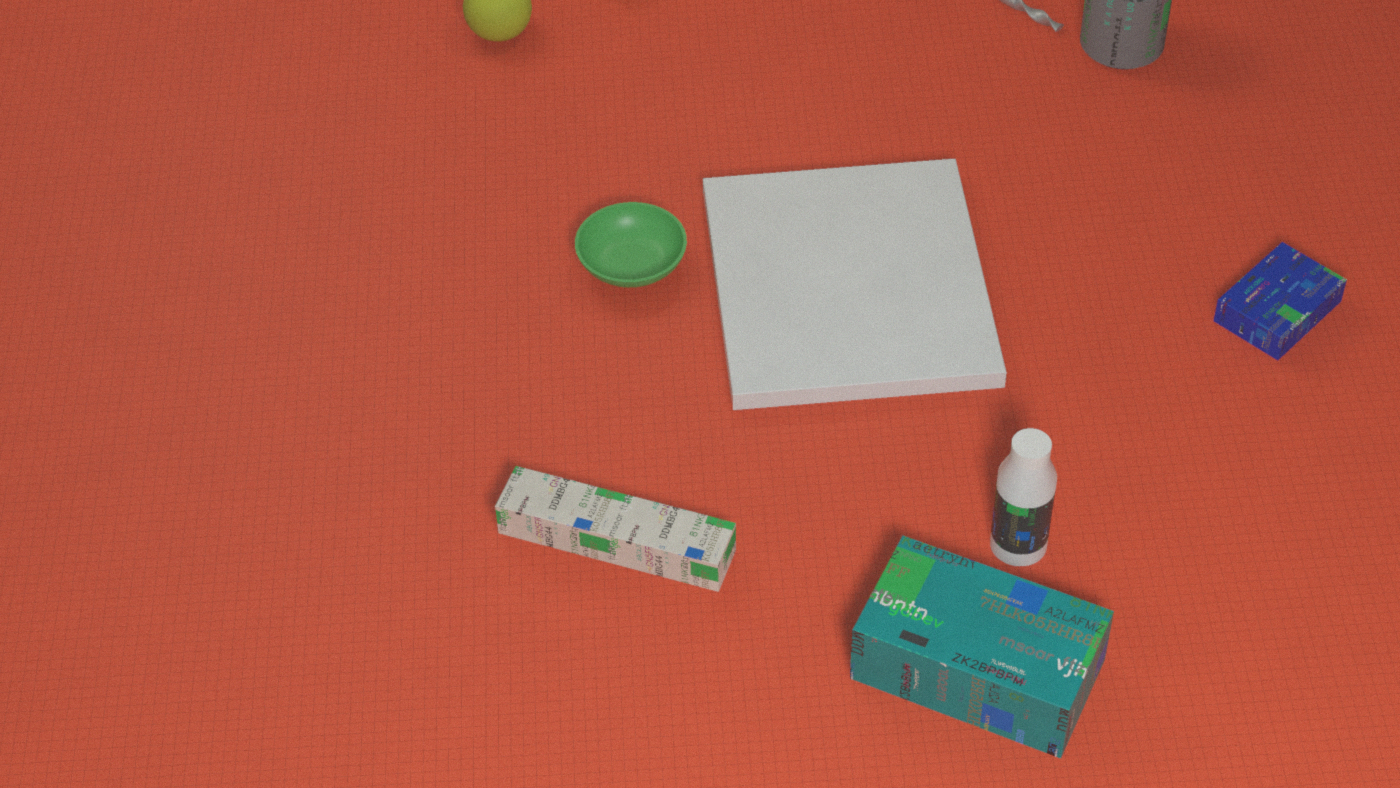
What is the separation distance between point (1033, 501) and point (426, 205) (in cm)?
65.4

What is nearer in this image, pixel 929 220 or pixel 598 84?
pixel 929 220

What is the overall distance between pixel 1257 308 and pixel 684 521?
53.3 centimetres

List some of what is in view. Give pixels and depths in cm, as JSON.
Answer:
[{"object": "bowl", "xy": [630, 244], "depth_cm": 215.8}]

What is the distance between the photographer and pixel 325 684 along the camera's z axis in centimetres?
186.1

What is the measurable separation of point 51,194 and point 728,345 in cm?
64.9

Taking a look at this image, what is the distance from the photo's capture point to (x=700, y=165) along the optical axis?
2.229m

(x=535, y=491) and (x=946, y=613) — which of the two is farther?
(x=535, y=491)

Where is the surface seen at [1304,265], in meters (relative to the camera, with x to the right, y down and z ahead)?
(0.518, -0.110, 2.093)

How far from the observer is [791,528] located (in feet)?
6.404

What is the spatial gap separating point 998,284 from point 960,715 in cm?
45.5

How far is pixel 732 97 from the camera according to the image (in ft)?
7.507

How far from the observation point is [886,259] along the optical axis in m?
2.118

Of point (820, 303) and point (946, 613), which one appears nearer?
point (946, 613)

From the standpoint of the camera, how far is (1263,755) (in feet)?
5.923

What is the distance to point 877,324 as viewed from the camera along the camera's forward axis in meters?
2.068

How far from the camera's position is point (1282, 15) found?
7.716 feet

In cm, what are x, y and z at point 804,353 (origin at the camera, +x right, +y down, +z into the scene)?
(8.8, -3.4, 204.7)
